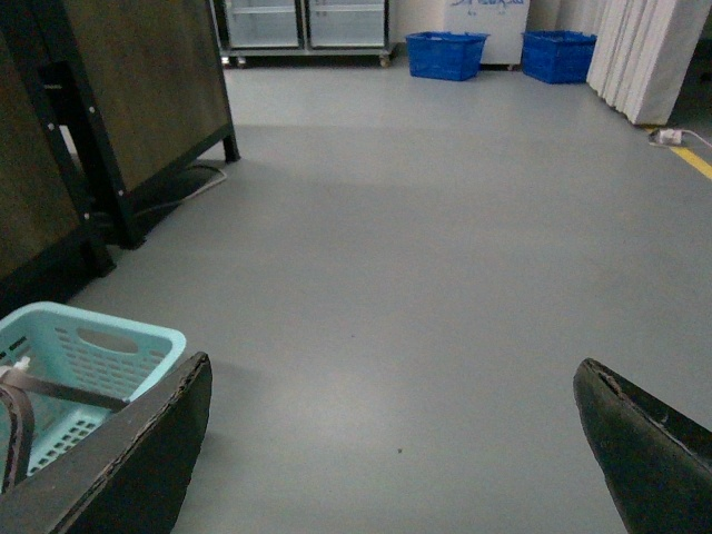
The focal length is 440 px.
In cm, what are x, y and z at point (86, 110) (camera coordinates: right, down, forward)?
(-60.8, -36.4, 98.8)

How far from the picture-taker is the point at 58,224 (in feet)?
3.08

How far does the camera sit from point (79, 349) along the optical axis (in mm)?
673

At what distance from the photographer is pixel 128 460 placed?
0.07 meters

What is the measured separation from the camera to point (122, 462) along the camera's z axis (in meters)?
0.07

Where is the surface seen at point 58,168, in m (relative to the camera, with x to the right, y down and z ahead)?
(-0.629, -0.219, 0.927)

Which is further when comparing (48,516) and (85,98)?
(85,98)

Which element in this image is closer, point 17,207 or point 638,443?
point 638,443

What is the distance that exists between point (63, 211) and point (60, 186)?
55 mm

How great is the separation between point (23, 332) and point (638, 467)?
0.77 metres

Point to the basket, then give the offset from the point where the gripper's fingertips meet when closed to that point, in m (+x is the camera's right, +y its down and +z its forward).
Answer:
(78, 356), offset (-0.438, 0.108, 0.580)

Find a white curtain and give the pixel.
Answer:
[651,57]

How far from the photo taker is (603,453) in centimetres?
8.9

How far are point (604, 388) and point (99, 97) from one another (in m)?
1.23

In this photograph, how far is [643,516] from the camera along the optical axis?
0.258 ft

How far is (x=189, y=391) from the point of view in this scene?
8.7 cm

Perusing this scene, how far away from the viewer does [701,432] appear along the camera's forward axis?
7.4cm

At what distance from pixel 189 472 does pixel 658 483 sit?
3.43 inches
